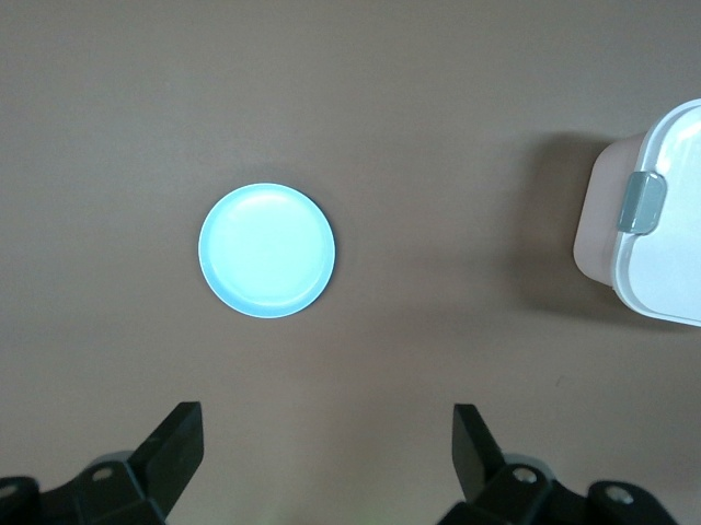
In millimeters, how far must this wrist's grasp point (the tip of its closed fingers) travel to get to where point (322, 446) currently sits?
524

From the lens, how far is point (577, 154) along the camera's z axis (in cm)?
58.9

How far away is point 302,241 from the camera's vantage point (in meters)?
0.591

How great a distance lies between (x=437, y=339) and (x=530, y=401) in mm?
177

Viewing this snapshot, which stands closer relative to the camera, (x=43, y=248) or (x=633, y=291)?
(x=633, y=291)

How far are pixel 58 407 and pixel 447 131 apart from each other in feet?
2.259

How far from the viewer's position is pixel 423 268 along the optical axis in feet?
1.990

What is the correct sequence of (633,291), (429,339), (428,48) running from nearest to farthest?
(633,291)
(428,48)
(429,339)

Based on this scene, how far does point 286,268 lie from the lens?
1.958 feet

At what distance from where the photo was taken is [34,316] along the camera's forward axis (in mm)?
600

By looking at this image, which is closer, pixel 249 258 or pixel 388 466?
pixel 249 258

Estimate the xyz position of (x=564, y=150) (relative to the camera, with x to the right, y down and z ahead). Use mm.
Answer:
(293, -163, 588)

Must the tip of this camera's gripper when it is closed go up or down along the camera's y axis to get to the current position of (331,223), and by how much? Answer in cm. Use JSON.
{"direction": "up", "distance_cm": 12.3}

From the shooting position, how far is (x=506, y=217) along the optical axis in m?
0.599

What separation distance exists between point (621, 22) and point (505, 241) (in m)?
0.327

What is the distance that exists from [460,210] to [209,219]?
1.136ft

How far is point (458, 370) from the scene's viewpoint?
631mm

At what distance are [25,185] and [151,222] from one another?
0.174m

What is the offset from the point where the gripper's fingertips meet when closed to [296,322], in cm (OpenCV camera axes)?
(-7.3, 1.7, 44.9)

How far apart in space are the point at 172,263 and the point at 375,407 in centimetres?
36.2

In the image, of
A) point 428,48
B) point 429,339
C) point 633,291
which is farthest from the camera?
point 429,339

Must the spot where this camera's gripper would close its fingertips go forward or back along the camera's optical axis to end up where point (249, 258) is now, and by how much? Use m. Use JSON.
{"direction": "forward", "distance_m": 0.431}

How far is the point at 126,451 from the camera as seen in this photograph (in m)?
0.634

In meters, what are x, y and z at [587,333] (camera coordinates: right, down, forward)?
(0.348, 0.098, 0.628)

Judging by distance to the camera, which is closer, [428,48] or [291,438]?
[428,48]

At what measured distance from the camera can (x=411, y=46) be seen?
0.561 m

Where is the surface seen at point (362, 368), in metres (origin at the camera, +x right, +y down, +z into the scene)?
(0.012, 0.149, 0.626)
